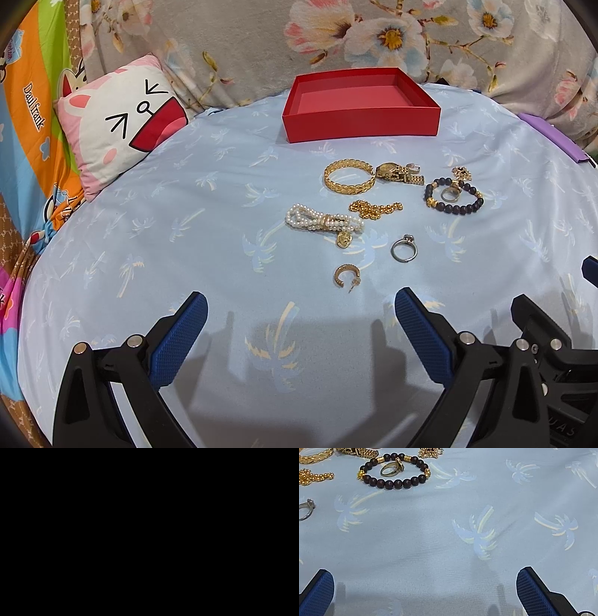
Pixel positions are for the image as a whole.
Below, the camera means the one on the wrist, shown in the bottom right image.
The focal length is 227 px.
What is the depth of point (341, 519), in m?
0.178
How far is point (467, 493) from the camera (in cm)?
20.7
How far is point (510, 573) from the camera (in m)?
0.148
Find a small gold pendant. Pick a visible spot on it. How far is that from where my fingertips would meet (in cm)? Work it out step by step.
Where the fingertips would meet: at (427, 571), depth ≈ 12.9 cm
Small gold pendant: at (431, 450), depth ≈ 25.5 cm
Forward = object depth - fingertip depth = 25.5 - 12.9 = 12.6 cm
Right of the fingertips ≈ 0.5 cm
Down from the fingertips ≈ -10.3 cm
Distance = √(forward² + right² + down²) = √(12.6² + 0.5² + (-10.3)²) = 16.3 cm
